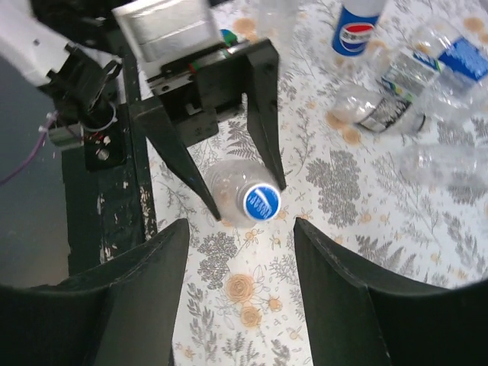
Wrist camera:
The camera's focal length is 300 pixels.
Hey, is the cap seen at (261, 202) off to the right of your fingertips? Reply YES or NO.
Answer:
YES
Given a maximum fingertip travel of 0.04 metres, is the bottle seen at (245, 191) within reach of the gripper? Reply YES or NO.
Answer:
NO
